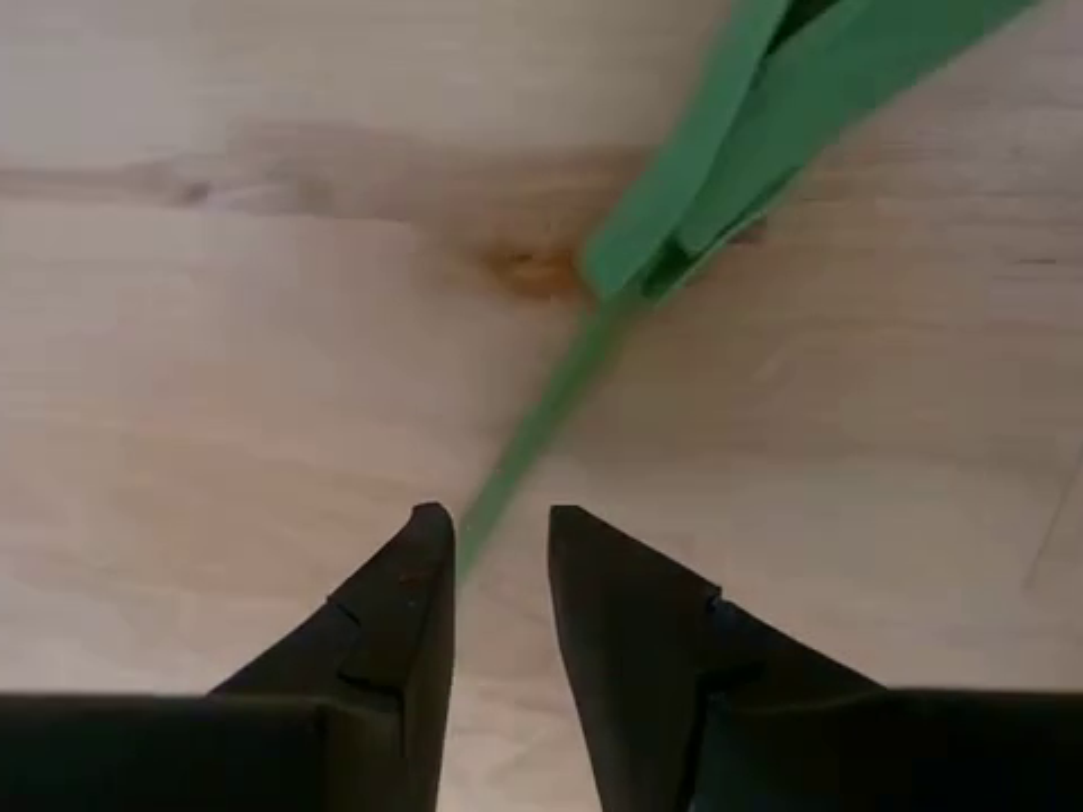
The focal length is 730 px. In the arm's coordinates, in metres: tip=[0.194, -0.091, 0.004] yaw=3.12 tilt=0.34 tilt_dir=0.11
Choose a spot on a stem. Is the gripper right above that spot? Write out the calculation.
Stem: pixel (544, 407)
Going straight down, the gripper lands at: (545, 481)
Error right in the picture ≈ 0.000 m
Error up in the picture ≈ 0.014 m
Picture right, in the arm's axes = (cos(yaw), sin(yaw)) = (cos(3.12), sin(3.12)) = (-1.000, 0.022)
Picture up, in the arm's axes = (-sin(yaw), cos(yaw)) = (-0.022, -1.000)
Move = error right * picture right + error up * picture up = 0.000 * (-1.000, 0.022) + 0.014 * (-0.022, -1.000) = (0.000, -0.014) m
New position = tip + move = (0.194, -0.091) + (0.000, -0.014) = (0.194, -0.105) m
Distance to move = sqrt(0.000^2 + (-0.014)^2) = 0.014 m
Lined up (within 0.02 m)? 0.014 < 0.02, so yes
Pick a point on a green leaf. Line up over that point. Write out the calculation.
Green leaf: pixel (781, 102)
Going straight down, the gripper lands at: (545, 481)
Error right in the picture ≈ 0.029 m
Error up in the picture ≈ 0.061 m
Picture right, in the arm's axes = (cos(yaw), sin(yaw)) = (cos(3.12), sin(3.12)) = (-1.000, 0.022)
Picture up, in the arm's axes = (-sin(yaw), cos(yaw)) = (-0.022, -1.000)
Move = error right * picture right + error up * picture up = 0.029 * (-1.000, 0.022) + 0.061 * (-0.022, -1.000) = (-0.030, -0.060) m
New position = tip + move = (0.194, -0.091) + (-0.030, -0.060) = (0.164, -0.151) m
Distance to move = sqrt((-0.030)^2 + (-0.060)^2) = 0.067 m
Lined up already (within 0.02 m)? 0.067 >= 0.02, so no
